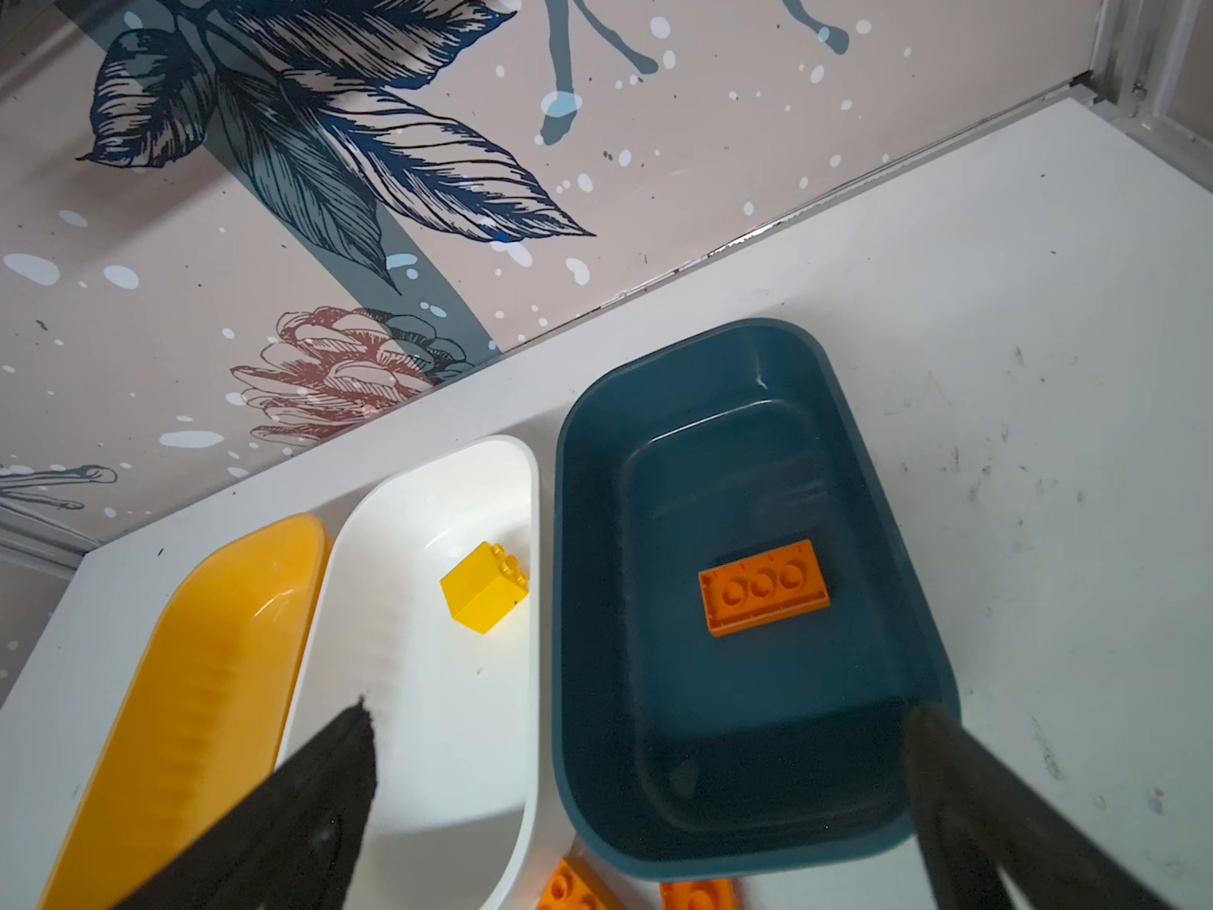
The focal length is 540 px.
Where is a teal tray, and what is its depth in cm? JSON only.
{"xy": [589, 534], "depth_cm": 31.7}
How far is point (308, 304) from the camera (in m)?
0.502
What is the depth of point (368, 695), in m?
0.346
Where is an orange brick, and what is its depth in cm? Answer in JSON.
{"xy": [762, 588], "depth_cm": 28.6}
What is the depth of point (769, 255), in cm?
44.0
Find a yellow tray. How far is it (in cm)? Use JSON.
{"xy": [266, 608], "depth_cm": 45.2}
